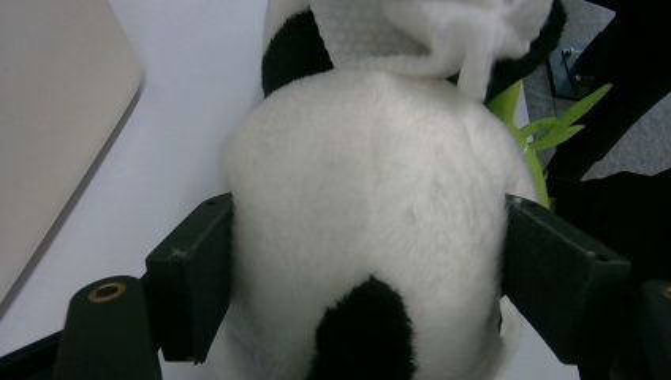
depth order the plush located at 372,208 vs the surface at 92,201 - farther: The surface at 92,201.
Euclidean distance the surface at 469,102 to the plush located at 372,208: 4.4 cm.
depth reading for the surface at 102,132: 21.9 cm.
